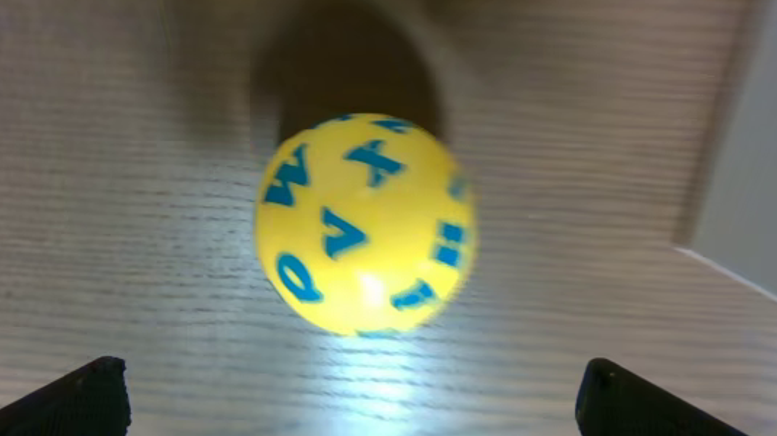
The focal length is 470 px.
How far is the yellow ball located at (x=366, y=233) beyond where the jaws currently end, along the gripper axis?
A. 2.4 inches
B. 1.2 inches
B
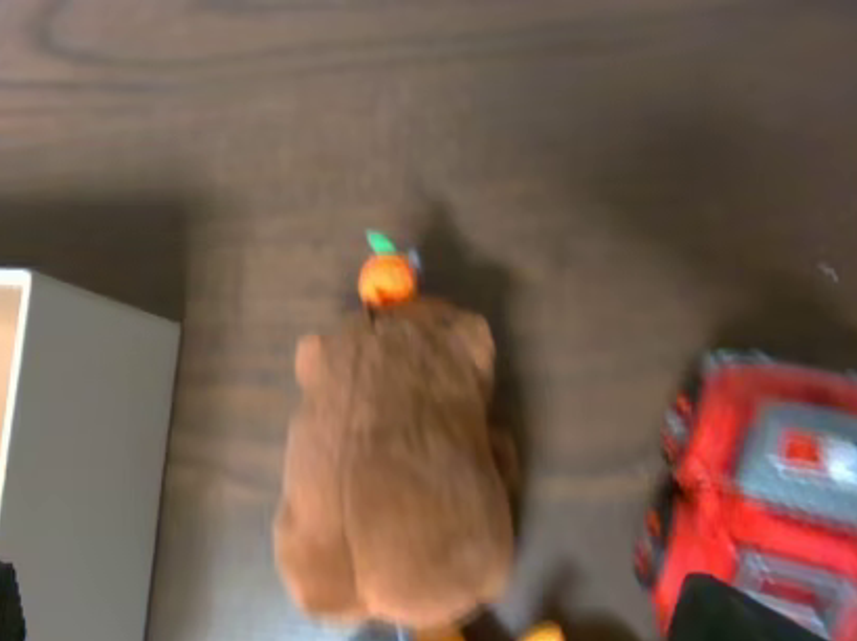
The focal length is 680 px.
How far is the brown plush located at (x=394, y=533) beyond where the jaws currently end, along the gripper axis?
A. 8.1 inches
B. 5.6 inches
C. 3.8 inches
C
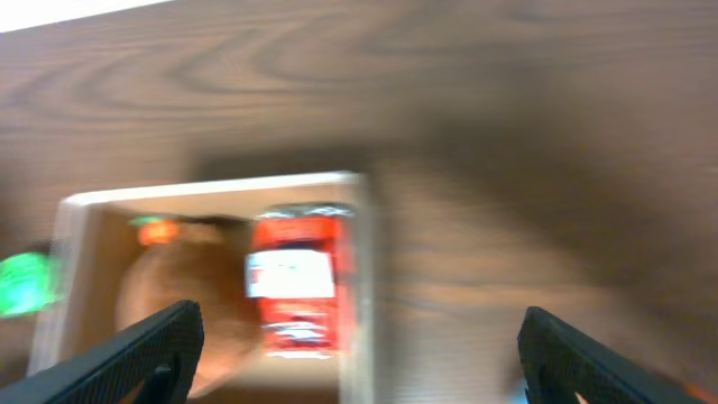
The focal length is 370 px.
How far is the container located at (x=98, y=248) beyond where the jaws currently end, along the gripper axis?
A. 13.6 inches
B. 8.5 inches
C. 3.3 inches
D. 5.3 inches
D
